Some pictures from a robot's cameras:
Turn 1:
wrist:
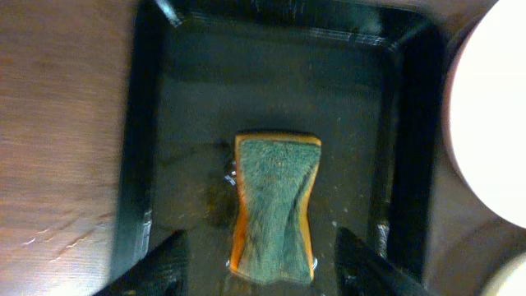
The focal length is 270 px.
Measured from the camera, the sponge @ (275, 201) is 17 centimeters away.
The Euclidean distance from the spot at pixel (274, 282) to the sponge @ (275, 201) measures 7 centimeters.
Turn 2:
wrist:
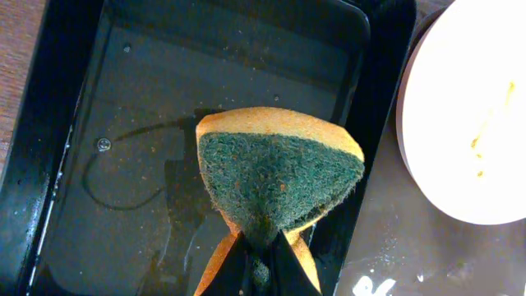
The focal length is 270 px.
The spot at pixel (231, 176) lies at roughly 9 centimeters from the camera.
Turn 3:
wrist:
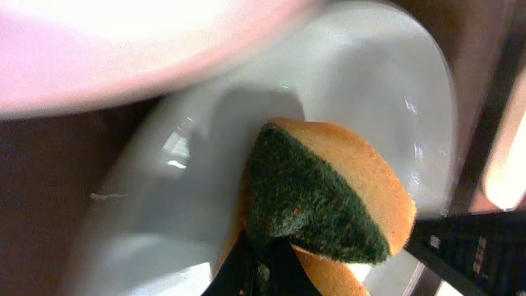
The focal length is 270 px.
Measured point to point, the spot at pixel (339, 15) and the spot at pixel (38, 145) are 11 centimeters apart.
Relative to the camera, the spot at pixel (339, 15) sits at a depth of 10 centimeters.
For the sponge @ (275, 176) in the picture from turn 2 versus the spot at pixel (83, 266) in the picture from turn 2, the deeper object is the spot at pixel (83, 266) in the picture from turn 2.
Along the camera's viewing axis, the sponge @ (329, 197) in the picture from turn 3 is 8 centimeters out.
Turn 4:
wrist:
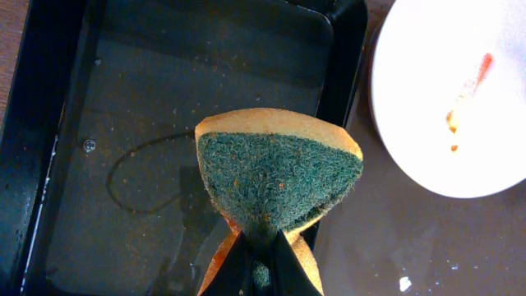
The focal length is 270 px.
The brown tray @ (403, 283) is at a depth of 23 centimeters.
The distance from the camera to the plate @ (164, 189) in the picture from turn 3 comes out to 8 centimeters.
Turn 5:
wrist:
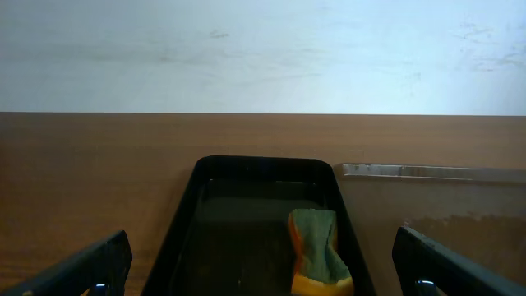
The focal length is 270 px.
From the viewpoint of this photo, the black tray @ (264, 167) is 39 centimeters away.
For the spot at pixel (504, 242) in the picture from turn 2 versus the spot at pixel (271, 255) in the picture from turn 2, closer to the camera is the spot at pixel (271, 255) in the picture from turn 2.
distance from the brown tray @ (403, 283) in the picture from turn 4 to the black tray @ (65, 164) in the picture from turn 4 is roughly 29 centimeters
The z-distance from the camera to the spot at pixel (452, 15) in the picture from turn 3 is 16 centimeters.
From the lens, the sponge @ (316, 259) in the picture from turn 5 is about 25 centimeters away.
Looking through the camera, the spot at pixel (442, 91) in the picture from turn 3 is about 18 centimeters away.
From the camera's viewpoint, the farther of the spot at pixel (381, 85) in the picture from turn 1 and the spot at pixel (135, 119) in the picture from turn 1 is the spot at pixel (381, 85) in the picture from turn 1.
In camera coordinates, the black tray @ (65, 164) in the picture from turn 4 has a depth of 18 centimeters.
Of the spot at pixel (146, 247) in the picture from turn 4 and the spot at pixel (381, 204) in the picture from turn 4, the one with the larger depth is the spot at pixel (381, 204) in the picture from turn 4.
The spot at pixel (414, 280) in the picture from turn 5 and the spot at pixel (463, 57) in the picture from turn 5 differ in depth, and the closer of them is the spot at pixel (414, 280) in the picture from turn 5.
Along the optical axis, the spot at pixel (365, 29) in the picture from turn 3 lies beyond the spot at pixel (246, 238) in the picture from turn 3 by 3 centimeters.
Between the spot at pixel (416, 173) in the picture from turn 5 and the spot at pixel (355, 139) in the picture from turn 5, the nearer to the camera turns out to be the spot at pixel (416, 173) in the picture from turn 5.
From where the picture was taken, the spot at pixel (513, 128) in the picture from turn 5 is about 62 centimeters away.
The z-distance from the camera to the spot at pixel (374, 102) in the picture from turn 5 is 64 centimeters.
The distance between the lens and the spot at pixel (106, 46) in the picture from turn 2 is 17 centimeters.
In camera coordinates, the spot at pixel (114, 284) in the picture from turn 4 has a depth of 19 centimeters.
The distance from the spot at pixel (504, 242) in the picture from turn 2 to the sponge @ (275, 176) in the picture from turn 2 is 28 centimeters.
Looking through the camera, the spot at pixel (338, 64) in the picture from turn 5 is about 59 centimeters away.
